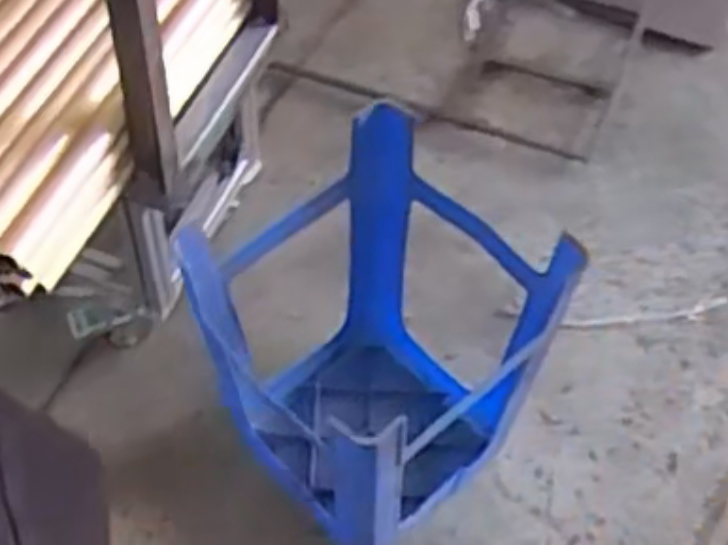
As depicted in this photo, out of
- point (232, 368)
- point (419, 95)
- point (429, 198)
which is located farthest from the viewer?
point (419, 95)

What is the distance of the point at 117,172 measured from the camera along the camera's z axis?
1267 mm

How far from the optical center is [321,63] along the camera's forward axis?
6.551ft

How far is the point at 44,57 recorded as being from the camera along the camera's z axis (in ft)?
5.012

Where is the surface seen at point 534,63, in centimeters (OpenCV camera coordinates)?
(30.8, -38.1, 205.2)

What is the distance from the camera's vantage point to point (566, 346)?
1.664m

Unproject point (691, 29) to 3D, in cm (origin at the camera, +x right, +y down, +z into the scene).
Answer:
(64.5, -48.4, 226.2)

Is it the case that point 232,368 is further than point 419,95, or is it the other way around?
point 419,95

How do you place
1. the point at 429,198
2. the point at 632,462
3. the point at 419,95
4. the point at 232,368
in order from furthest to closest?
the point at 419,95
the point at 632,462
the point at 429,198
the point at 232,368

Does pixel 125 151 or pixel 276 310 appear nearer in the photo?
pixel 125 151

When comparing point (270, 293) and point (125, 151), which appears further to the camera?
point (270, 293)

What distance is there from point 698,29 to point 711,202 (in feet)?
1.938

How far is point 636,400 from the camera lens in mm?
1623

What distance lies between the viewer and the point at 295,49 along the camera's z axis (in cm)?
202.1

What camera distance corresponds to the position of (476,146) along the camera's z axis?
1923 millimetres

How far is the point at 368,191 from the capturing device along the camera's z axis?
140.6cm

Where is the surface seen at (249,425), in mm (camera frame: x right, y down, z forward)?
(-151, 199, 1500)

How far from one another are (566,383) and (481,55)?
2.188ft

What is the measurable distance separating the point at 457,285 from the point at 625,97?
0.605m

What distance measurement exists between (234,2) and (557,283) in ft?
1.910

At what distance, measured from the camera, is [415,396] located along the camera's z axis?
162.8 cm

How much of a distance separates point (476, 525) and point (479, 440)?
120mm

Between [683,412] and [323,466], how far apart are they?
50.8 cm
